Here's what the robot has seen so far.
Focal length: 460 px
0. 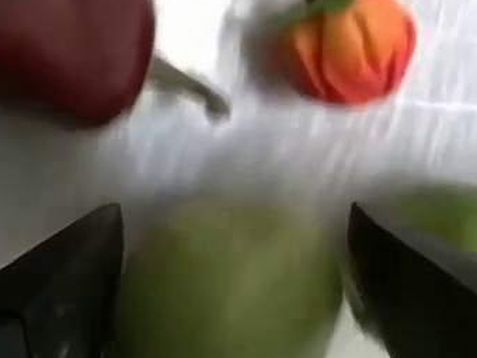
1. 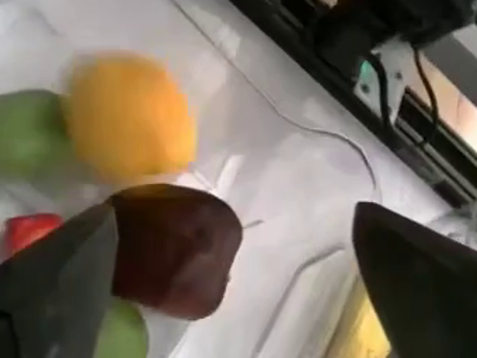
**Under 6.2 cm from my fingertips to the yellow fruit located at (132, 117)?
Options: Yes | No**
No

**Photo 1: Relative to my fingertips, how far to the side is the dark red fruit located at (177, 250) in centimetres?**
left 1.6 cm

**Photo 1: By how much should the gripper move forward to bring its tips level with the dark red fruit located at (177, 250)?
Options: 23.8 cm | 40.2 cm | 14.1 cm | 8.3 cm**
8.3 cm

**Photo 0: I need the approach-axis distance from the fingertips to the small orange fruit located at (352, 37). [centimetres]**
0.6 cm

